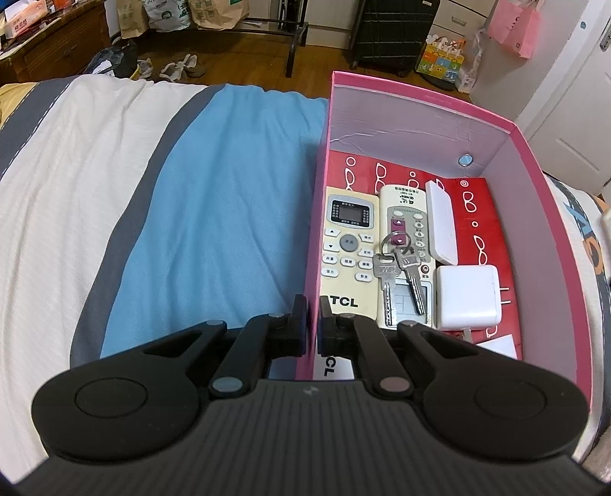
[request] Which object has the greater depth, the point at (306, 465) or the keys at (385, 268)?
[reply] keys at (385, 268)
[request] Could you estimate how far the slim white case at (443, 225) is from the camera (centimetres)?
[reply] 24.6
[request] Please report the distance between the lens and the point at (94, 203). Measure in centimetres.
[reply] 23.8
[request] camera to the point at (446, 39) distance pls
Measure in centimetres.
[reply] 119.3
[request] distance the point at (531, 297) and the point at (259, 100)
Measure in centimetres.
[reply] 38.9
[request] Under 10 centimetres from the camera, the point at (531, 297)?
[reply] Nope
